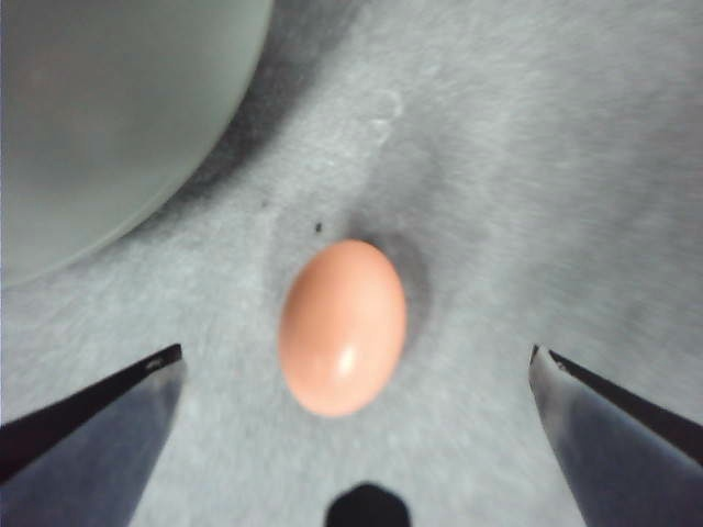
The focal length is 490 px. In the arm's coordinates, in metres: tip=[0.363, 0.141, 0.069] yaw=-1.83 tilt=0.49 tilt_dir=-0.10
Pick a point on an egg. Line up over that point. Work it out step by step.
Egg: pixel (343, 317)
Where the gripper would land: (365, 351)
Offset right in the picture ≈ -0.007 m
Offset up in the picture ≈ 0.011 m
Picture right, in the arm's axes = (cos(yaw), sin(yaw)) = (cos(-1.83), sin(-1.83)) = (-0.256, -0.967)
Picture up, in the arm's axes = (-sin(yaw), cos(yaw)) = (0.967, -0.256)
Move = offset right × picture right + offset up × picture up = -0.007 × (-0.256, -0.967) + 0.011 × (0.967, -0.256) = (0.012, 0.004) m
New position = tip + move = (0.363, 0.141) + (0.012, 0.004) = (0.375, 0.145) m
Distance to move = √(0.012² + 0.004²) = 0.013 m
Lined up already (within 0.02 m)? 0.013 < 0.02, so yes
